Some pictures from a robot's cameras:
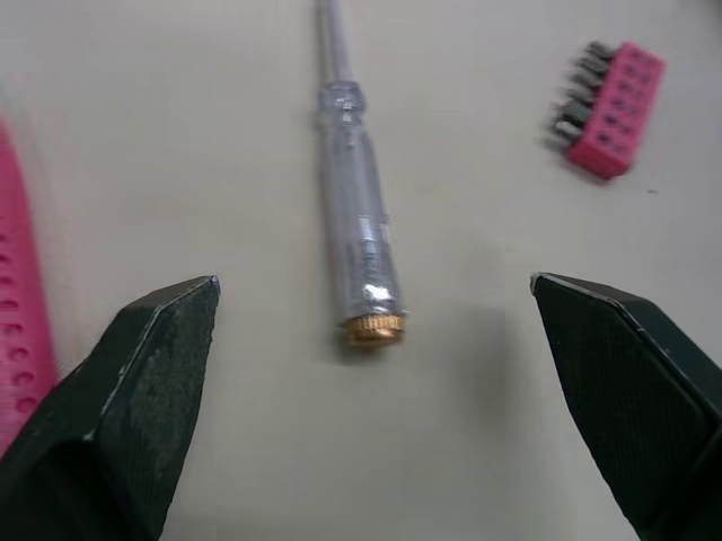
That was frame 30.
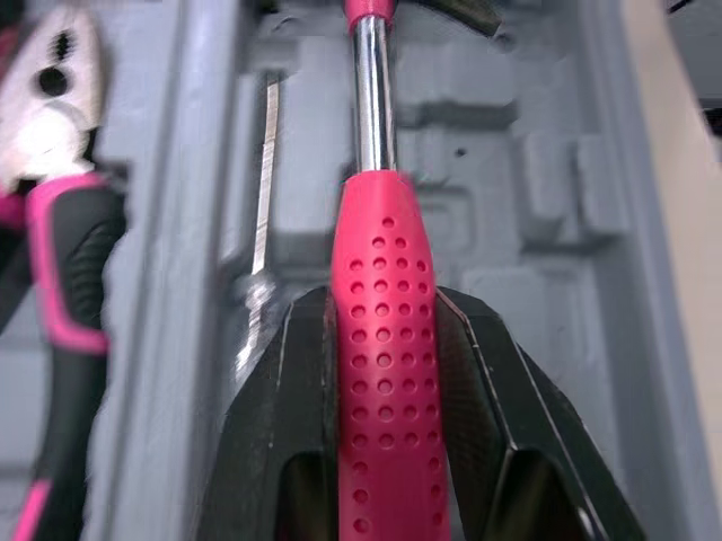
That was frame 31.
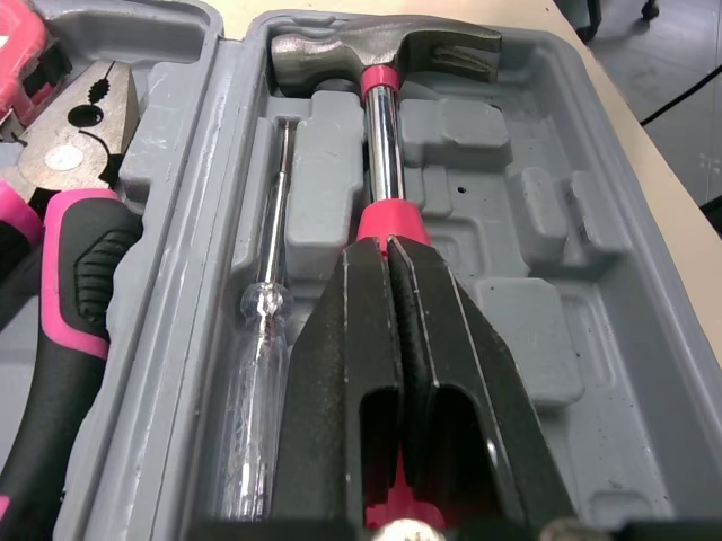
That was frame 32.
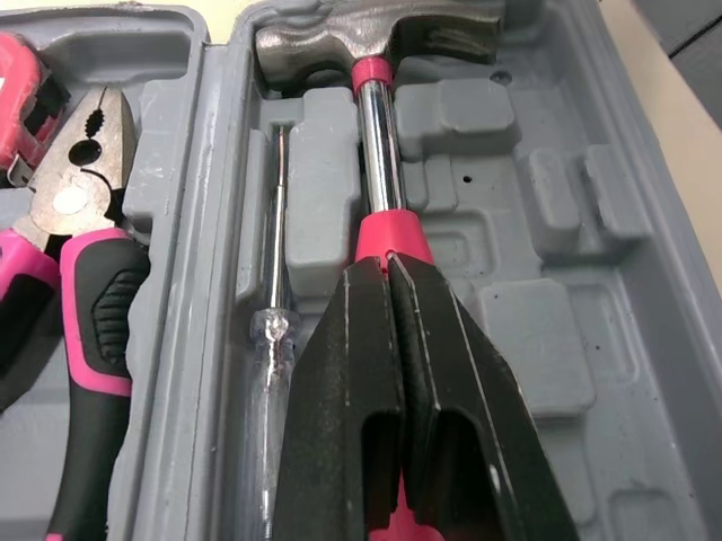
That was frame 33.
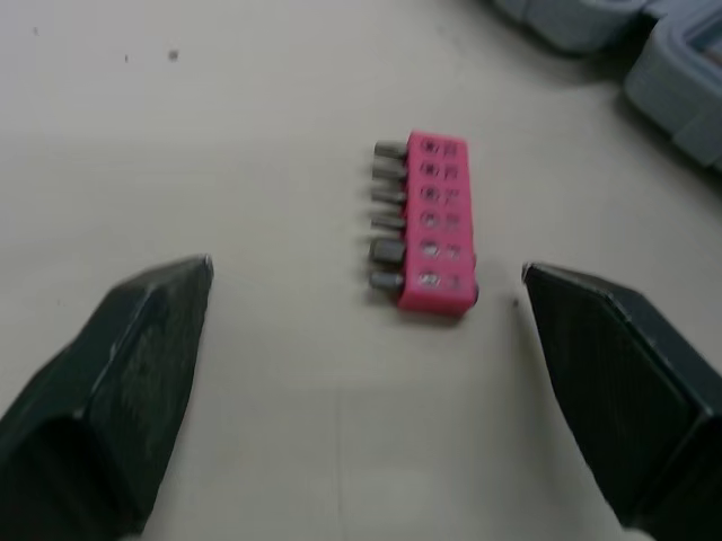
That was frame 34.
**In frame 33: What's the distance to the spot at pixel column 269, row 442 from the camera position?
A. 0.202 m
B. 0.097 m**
B. 0.097 m

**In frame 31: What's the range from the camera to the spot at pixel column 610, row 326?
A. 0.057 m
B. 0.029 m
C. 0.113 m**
C. 0.113 m

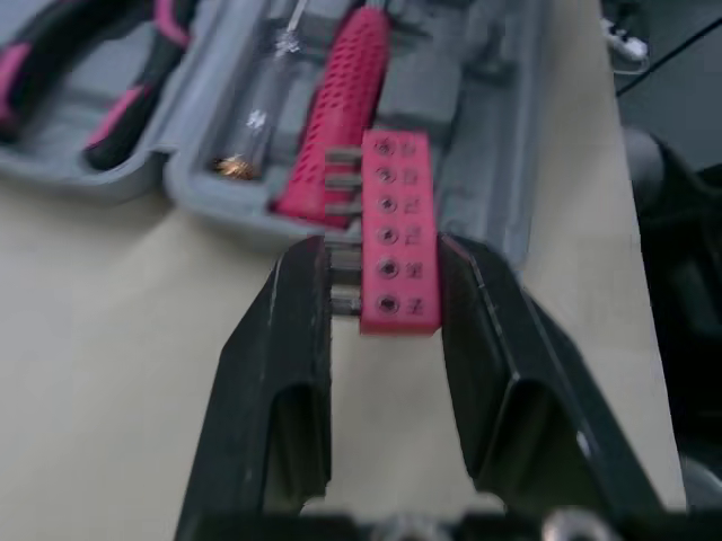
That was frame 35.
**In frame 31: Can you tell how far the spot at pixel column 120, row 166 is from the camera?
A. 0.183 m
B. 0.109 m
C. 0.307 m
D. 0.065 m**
B. 0.109 m

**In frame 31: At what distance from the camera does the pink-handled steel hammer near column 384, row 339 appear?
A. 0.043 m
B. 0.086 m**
B. 0.086 m

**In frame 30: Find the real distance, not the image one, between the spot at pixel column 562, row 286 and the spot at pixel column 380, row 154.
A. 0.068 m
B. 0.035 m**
A. 0.068 m

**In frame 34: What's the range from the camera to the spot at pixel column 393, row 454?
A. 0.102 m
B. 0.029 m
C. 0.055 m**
A. 0.102 m

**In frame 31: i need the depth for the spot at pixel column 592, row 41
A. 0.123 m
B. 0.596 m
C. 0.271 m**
A. 0.123 m

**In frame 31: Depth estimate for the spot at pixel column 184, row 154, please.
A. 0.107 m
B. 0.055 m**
A. 0.107 m

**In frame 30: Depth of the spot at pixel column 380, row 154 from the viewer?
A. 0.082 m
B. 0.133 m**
B. 0.133 m

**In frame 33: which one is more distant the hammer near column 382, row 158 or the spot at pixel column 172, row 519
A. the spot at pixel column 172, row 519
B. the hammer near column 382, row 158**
B. the hammer near column 382, row 158

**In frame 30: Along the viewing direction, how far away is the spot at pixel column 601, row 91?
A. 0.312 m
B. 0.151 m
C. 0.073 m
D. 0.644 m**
B. 0.151 m

